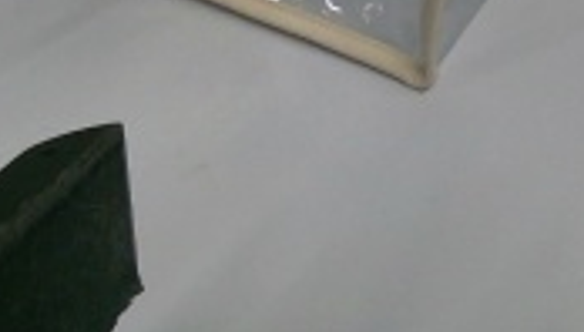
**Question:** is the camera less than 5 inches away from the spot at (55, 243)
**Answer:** Yes.

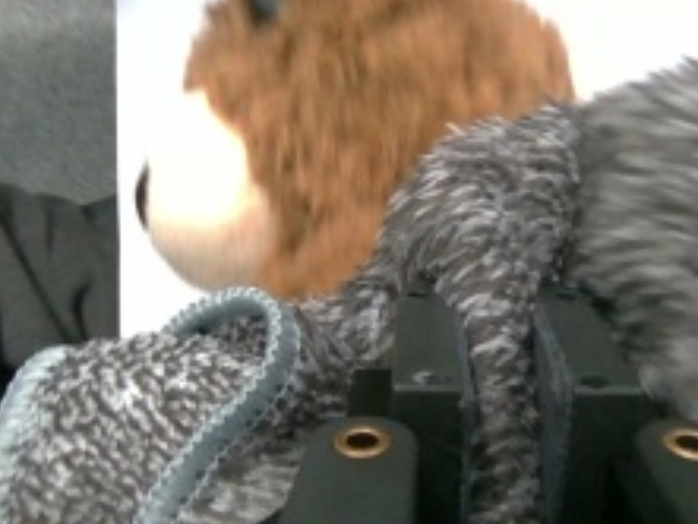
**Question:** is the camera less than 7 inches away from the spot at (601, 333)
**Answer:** Yes.

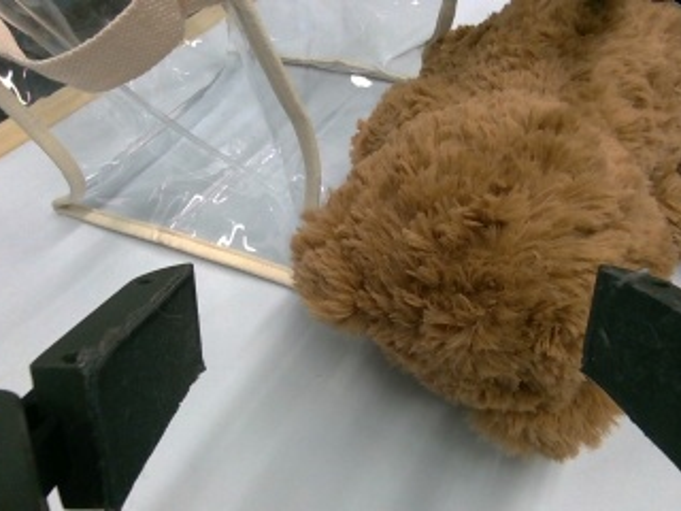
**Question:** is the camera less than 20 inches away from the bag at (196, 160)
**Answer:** Yes.

